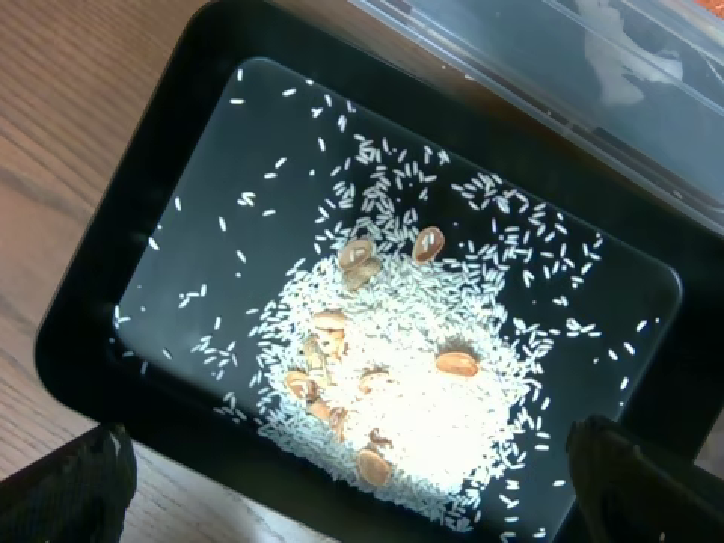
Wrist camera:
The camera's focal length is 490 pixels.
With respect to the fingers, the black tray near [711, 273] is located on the right.
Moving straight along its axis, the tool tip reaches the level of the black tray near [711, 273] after 129 millimetres.
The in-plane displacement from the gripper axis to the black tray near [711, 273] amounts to 167 millimetres right and 26 millimetres down.
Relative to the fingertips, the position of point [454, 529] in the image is lower.
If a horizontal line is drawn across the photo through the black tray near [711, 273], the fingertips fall below it.
